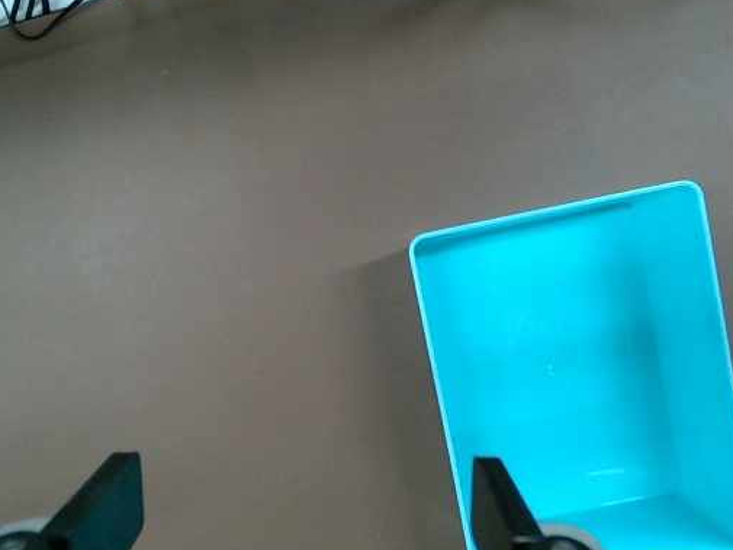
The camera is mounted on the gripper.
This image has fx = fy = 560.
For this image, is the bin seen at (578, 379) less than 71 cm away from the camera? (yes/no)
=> Yes
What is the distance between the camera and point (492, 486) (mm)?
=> Around 131 mm
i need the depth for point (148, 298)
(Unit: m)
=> Around 0.567 m
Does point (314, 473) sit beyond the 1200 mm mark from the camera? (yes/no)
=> No
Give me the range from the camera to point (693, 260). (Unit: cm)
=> Around 48.2 cm
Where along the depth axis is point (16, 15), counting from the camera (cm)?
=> Around 55.0 cm
